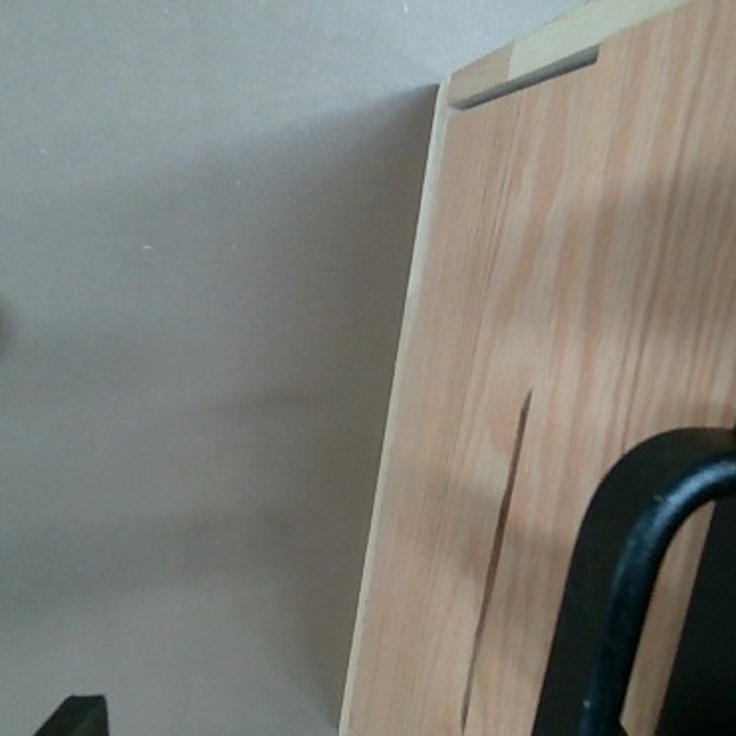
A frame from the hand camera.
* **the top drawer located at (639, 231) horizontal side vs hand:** right
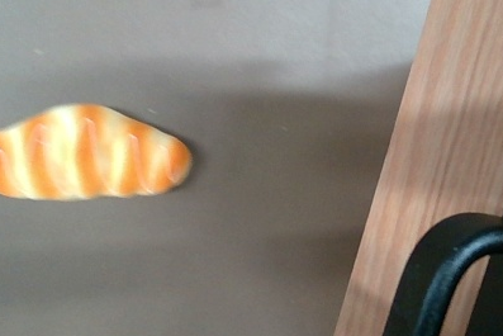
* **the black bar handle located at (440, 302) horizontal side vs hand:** right
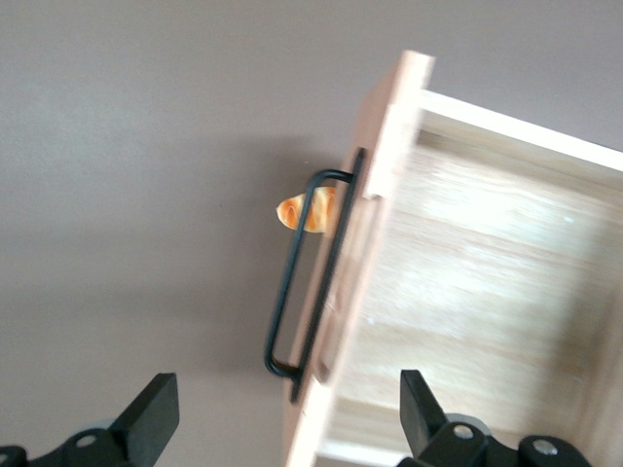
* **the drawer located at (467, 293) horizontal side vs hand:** right
